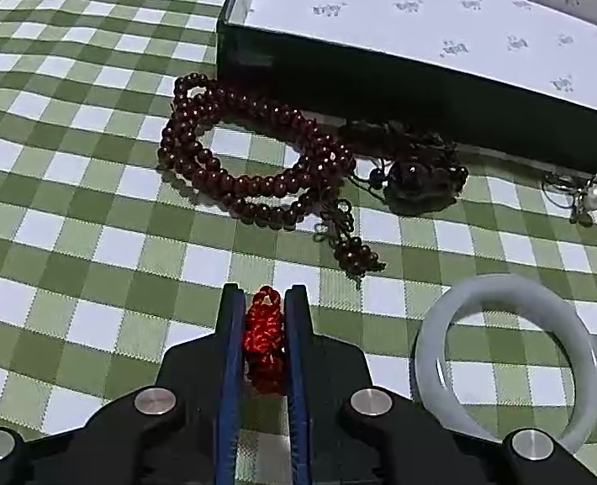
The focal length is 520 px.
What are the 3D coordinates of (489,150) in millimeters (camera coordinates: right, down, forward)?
(88, -40, 223)

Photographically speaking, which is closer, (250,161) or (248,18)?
(250,161)

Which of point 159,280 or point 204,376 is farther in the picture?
point 159,280

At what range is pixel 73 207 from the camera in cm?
16.5

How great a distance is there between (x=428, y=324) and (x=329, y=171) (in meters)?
0.066

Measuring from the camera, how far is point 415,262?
17.8cm

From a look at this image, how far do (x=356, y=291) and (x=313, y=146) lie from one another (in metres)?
0.060

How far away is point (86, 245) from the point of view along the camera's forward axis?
0.158 m

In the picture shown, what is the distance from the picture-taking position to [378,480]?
6.7 centimetres

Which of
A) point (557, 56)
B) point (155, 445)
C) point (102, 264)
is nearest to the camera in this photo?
point (155, 445)

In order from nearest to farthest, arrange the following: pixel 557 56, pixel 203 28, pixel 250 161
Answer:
pixel 250 161
pixel 203 28
pixel 557 56

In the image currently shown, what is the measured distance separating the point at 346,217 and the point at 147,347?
0.262 ft

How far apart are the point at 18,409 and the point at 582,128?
0.791ft

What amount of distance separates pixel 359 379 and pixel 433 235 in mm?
110

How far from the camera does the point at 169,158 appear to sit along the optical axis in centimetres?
17.8

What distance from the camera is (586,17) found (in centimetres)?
35.2

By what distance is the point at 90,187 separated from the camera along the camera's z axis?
0.563 ft

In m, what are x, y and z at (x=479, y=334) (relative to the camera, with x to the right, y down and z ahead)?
(0.060, 0.032, 0.164)

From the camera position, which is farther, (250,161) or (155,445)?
(250,161)

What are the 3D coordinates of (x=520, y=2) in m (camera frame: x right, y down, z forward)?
(0.174, -0.177, 0.340)

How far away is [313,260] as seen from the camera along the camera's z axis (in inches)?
6.74

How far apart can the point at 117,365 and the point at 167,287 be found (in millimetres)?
30

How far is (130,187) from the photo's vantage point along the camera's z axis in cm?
17.5
